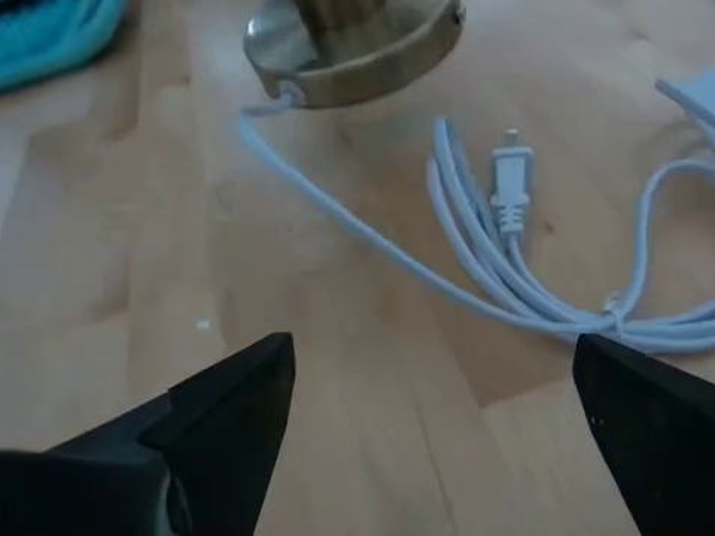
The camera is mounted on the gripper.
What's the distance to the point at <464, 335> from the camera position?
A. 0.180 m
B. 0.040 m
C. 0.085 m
A.
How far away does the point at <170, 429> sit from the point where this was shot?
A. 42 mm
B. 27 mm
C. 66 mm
C.
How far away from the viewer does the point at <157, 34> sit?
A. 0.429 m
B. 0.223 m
A.
